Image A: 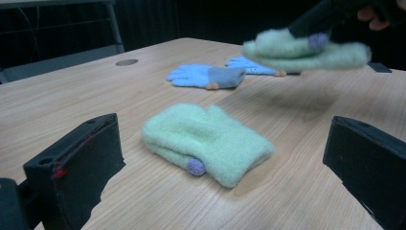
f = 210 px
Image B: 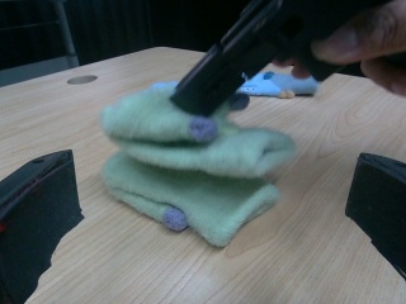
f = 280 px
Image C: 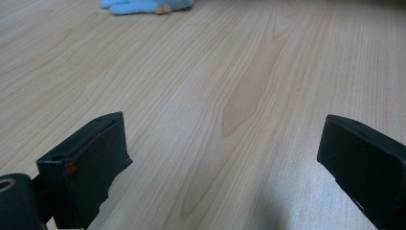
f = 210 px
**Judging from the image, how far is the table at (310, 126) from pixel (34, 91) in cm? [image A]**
42.5 centimeters

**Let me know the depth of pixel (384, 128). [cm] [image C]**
14.4 centimeters

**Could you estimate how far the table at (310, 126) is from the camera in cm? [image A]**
22.0 centimeters

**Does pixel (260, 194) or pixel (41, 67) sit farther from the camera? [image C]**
Pixel (41, 67)

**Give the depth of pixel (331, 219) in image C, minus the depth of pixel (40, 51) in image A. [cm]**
-130.4 centimeters

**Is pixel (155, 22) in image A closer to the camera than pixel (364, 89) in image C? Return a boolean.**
False

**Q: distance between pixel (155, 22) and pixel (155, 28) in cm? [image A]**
4.3 centimeters

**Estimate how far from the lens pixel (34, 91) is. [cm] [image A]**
35.0 centimeters

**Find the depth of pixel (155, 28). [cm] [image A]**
166.1 centimeters

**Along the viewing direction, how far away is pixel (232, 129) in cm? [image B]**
16.3 centimeters

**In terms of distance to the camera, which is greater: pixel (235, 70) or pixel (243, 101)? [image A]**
Pixel (235, 70)

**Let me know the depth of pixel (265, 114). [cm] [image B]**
31.1 centimeters

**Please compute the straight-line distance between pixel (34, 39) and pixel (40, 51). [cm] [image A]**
7.7 centimeters

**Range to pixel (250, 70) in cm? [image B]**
13.7 centimeters

